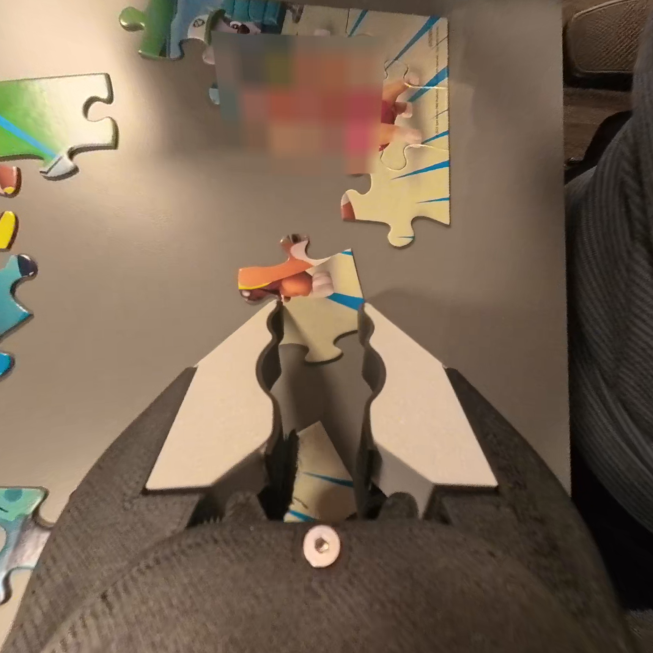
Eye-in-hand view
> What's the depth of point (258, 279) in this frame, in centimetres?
~15.6 cm
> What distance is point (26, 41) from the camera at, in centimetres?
~17.0 cm
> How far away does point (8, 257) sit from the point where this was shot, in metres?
~0.149 m
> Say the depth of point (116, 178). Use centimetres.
~16.0 cm
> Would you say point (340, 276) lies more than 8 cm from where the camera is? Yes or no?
yes
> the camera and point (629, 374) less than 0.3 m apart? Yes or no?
yes
